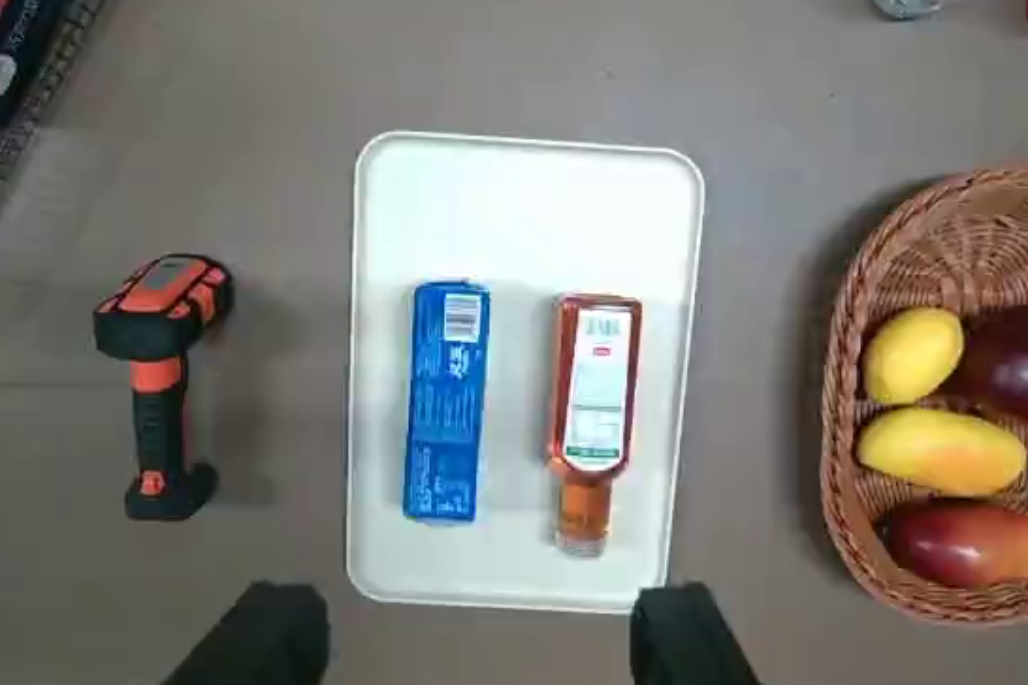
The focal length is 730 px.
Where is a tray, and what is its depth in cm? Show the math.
Location: (530, 563)
Endpoints: (504, 607), (532, 139)
Size in the image = √((532 − 504)² + (607 − 139)²) = 469 px
True size ≈ 38.2 cm
Depth = focal length × true size ÷ size in the image = 730 × 38.2 ÷ 469 = 59.5 cm
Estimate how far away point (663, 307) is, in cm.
57.4
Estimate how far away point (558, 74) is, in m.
0.544
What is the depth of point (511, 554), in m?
0.610
